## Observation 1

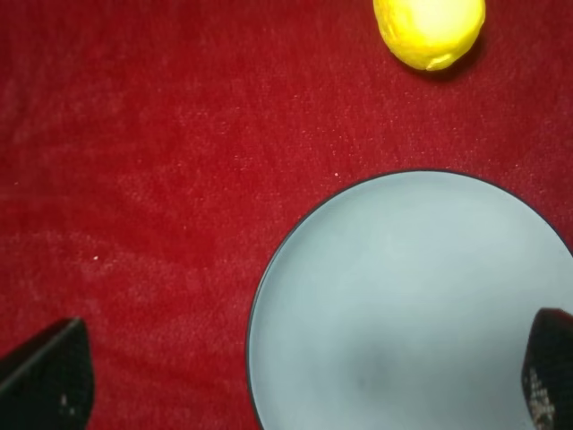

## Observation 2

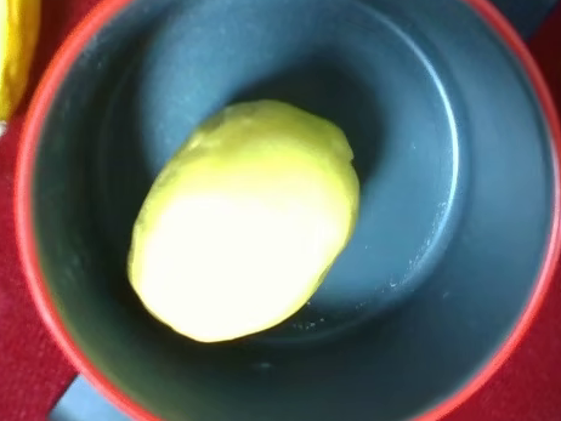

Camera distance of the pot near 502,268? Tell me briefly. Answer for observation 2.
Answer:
I'd estimate 228mm.
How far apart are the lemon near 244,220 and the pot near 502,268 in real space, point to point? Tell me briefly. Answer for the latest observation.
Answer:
About 82mm apart.
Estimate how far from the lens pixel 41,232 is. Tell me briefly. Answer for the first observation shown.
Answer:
Roughly 349mm from the viewpoint.
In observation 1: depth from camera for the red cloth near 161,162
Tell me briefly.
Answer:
358mm, roughly.
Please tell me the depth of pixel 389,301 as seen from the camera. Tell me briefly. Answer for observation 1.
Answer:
Somewhere near 353mm.
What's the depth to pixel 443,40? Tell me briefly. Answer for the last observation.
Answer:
It's about 243mm away.
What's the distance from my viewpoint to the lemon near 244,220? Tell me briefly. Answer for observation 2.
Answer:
Around 206mm.
